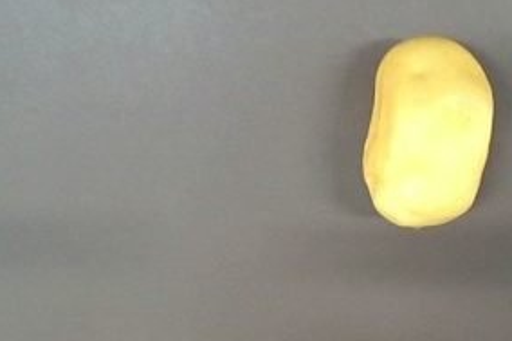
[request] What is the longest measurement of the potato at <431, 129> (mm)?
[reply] A ruler laid along the potato at <431, 129> would read about 87 mm.
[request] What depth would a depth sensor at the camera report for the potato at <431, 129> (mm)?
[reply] The camera is separated from the potato at <431, 129> by 312 mm.
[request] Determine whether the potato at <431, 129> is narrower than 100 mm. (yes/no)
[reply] Yes.
